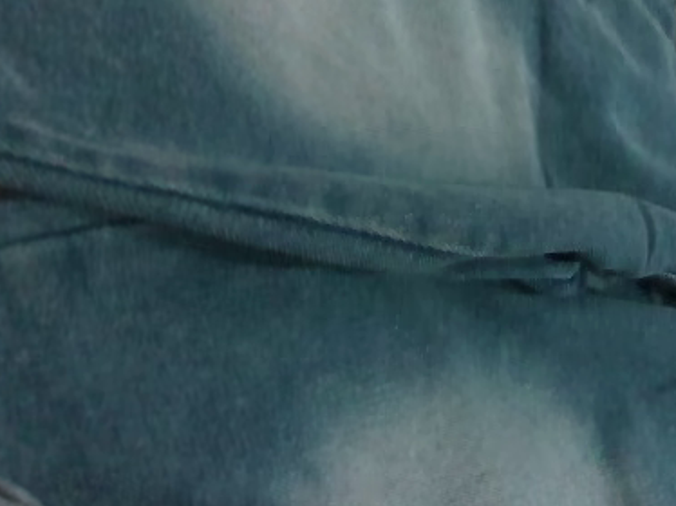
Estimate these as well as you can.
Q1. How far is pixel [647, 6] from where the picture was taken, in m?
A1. 0.492 meters.

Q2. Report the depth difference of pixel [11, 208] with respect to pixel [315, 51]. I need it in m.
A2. -0.086 meters.

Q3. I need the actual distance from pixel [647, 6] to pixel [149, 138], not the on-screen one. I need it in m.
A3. 0.323 meters.

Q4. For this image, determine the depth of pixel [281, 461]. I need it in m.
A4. 0.241 meters.

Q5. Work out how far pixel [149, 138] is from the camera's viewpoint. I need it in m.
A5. 0.239 meters.

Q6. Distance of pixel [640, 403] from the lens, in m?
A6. 0.368 meters.

